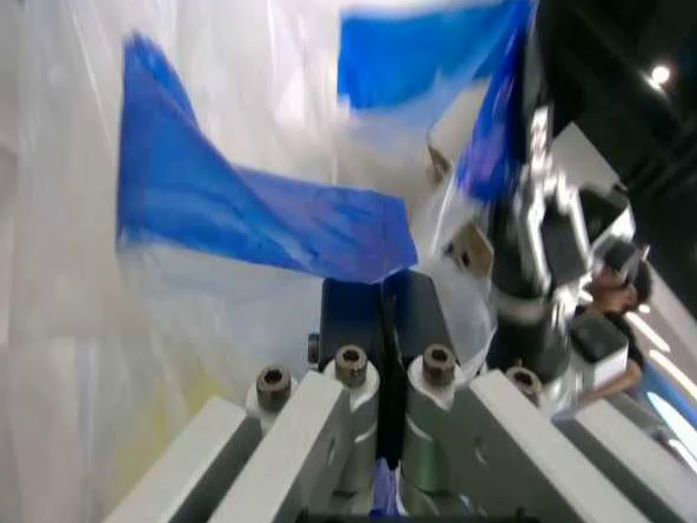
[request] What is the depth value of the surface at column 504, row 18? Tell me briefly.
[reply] The surface at column 504, row 18 has a depth from the camera of 24.0 cm.
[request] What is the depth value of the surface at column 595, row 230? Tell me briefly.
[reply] The surface at column 595, row 230 has a depth from the camera of 27.8 cm.
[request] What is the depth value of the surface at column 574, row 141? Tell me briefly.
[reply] The surface at column 574, row 141 has a depth from the camera of 495.1 cm.
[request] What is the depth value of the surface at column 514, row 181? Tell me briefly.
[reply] The surface at column 514, row 181 has a depth from the camera of 27.5 cm.
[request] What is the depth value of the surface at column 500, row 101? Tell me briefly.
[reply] The surface at column 500, row 101 has a depth from the camera of 25.3 cm.
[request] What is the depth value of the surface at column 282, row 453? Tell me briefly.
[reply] The surface at column 282, row 453 has a depth from the camera of 6.7 cm.
